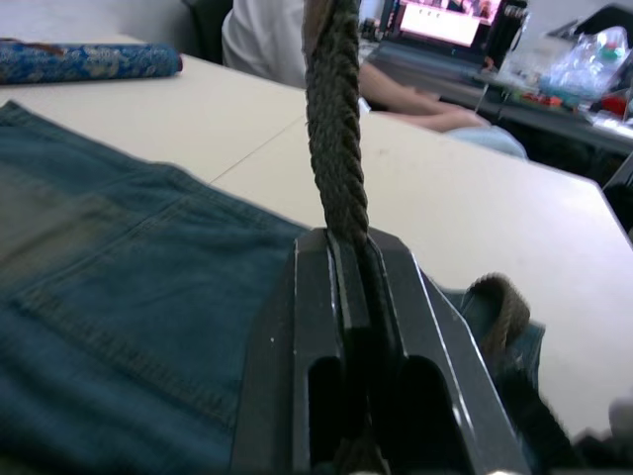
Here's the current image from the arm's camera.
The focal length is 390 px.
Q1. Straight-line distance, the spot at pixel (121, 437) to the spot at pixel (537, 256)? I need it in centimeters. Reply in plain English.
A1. Going straight from the spot at pixel (121, 437) to the spot at pixel (537, 256) covers 36.6 centimetres.

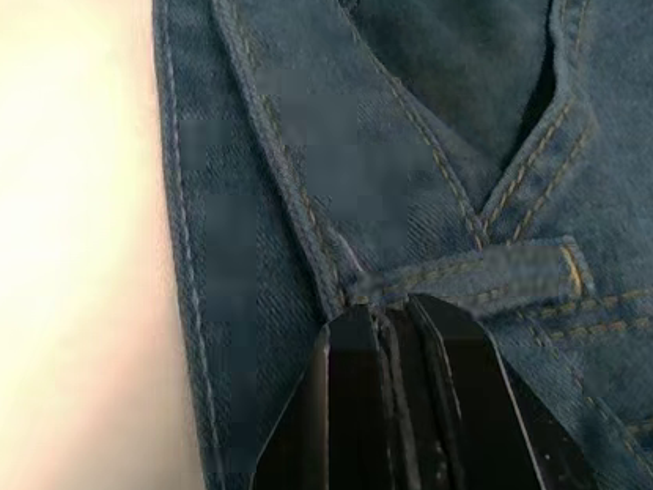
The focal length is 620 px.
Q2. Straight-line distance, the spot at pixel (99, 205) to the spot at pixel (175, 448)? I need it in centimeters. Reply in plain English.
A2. Going straight from the spot at pixel (99, 205) to the spot at pixel (175, 448) covers 6.0 centimetres.

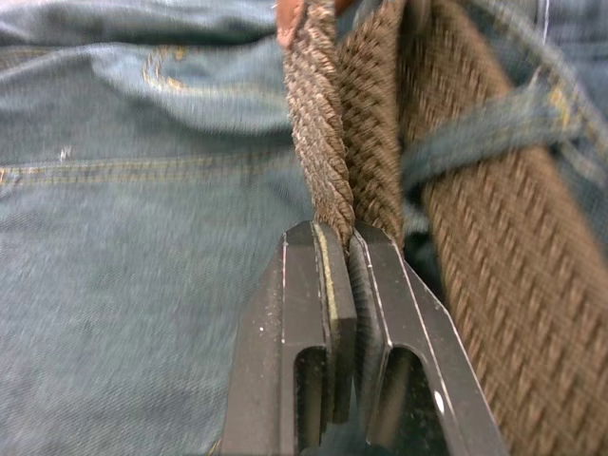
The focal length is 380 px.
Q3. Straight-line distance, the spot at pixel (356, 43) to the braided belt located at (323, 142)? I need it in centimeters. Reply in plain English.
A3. Going straight from the spot at pixel (356, 43) to the braided belt located at (323, 142) covers 3.3 centimetres.

